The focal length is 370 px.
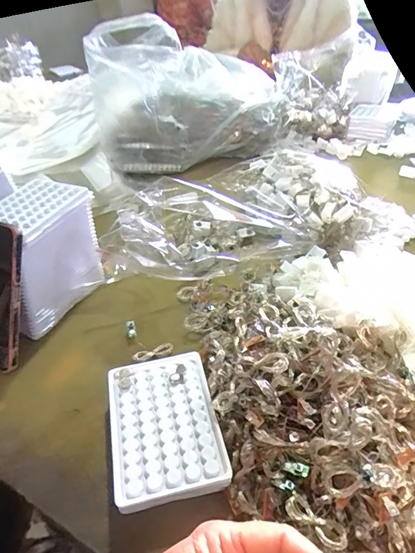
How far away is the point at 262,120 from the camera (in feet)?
2.534

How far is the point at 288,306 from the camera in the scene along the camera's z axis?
42.0cm

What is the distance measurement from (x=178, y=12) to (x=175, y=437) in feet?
8.058

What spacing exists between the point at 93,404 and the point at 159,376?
78mm

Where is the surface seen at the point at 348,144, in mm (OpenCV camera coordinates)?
(318, -299, 842)

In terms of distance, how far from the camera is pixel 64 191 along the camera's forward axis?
18.48 inches

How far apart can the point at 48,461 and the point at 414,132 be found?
3.154 ft

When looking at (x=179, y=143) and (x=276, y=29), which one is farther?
(x=276, y=29)

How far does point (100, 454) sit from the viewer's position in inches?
13.55

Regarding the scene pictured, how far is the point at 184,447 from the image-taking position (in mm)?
323

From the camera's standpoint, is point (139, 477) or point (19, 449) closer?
point (139, 477)

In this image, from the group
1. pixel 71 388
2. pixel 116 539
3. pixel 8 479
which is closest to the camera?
pixel 116 539

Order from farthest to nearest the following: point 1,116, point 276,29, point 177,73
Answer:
point 276,29 > point 1,116 > point 177,73

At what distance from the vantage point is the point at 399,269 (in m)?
0.462

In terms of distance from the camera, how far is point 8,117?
1.014 metres

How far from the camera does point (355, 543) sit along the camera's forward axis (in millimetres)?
284

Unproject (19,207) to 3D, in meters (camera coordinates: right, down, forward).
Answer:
(-0.225, -0.083, 0.447)

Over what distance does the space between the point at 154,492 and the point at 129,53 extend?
75.3 cm

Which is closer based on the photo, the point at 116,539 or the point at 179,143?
the point at 116,539

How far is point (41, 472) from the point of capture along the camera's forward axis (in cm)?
33.7

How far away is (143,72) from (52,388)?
1.900ft

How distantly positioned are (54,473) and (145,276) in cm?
25.8

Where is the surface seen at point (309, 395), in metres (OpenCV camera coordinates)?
(0.096, 0.112, 0.352)
